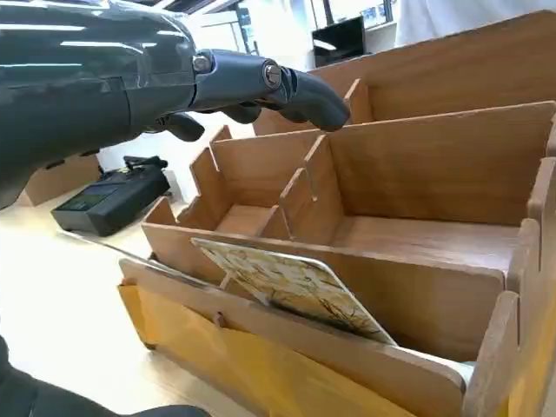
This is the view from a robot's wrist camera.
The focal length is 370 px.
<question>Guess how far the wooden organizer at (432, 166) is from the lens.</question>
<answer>The range from the camera to the wooden organizer at (432, 166) is 17.8cm.</answer>
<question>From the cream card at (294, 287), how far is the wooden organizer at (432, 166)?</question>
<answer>The straight-line distance between the cream card at (294, 287) and the wooden organizer at (432, 166) is 10.4cm.</answer>
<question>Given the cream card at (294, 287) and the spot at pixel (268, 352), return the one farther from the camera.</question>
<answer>Measured from the camera, the farther of the cream card at (294, 287) and the spot at pixel (268, 352) is the spot at pixel (268, 352).</answer>
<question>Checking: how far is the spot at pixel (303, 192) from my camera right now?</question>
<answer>The picture puts the spot at pixel (303, 192) at a depth of 19.4cm.</answer>
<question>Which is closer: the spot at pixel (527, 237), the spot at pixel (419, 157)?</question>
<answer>Looking at the spot at pixel (527, 237) and the spot at pixel (419, 157), what sits nearer the lens is the spot at pixel (527, 237).</answer>
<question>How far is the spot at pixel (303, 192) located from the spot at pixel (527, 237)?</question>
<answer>Measured in 3D, the distance from the spot at pixel (303, 192) to the spot at pixel (527, 237) is 10.4cm.</answer>
